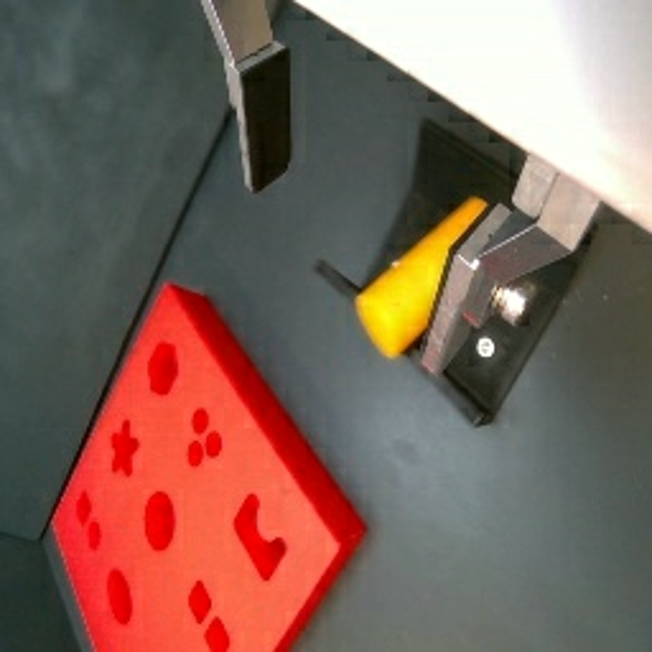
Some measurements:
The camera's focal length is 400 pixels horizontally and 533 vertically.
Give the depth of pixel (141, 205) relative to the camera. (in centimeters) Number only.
41.1
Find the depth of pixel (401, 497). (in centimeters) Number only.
28.9
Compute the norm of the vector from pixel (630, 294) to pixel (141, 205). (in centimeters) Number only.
41.7
